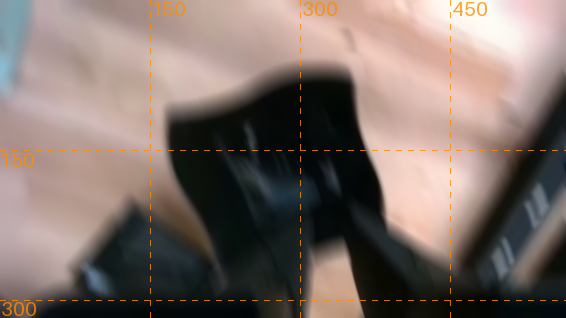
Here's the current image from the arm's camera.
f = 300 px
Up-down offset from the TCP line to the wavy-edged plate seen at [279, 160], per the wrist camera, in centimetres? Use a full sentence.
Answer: In the eye-in-hand camera, the up/down gap between the gripper's aim and the wavy-edged plate seen at [279, 160] is 0.1 centimeters up.
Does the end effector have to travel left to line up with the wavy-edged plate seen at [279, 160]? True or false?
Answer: True
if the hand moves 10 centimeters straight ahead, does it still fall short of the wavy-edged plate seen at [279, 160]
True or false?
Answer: False
